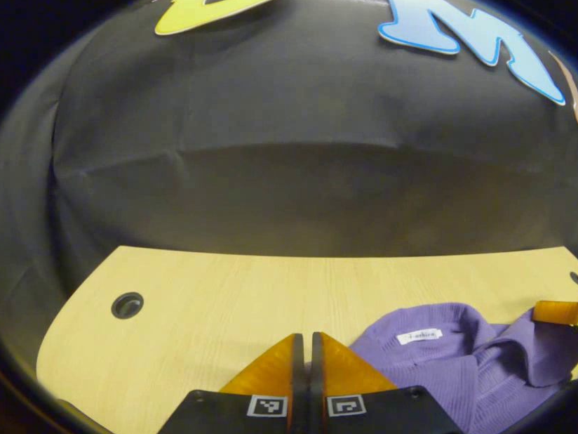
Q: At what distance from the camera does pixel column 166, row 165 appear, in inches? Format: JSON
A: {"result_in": 12.8}
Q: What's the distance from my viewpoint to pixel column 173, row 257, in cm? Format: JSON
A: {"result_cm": 36.5}
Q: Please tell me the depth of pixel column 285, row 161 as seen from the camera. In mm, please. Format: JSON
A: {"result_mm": 295}
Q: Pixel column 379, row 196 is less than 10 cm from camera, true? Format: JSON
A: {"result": false}
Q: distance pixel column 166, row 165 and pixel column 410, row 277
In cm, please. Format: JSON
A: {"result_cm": 43.7}
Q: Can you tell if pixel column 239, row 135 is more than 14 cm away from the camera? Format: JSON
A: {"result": true}
